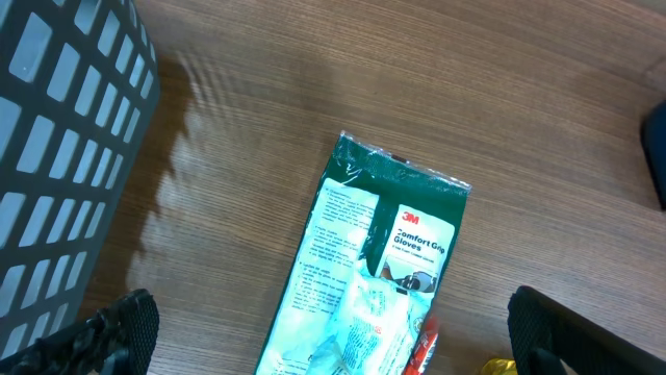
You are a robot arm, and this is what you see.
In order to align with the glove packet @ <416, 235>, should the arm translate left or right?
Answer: Right
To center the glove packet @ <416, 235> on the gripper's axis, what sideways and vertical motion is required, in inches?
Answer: 3 inches right, 4 inches down
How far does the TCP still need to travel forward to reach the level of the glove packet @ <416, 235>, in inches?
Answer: 7 inches
